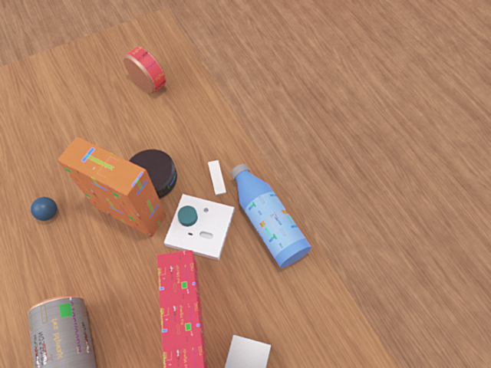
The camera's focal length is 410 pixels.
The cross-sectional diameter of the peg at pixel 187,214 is 0.03 metres.
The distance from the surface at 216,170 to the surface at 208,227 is 0.11 metres.
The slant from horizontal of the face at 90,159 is 0°.
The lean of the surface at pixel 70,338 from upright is 54°.
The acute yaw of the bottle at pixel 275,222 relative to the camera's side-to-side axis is 60°.
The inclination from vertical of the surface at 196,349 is 90°.
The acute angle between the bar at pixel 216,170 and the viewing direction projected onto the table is 14°.
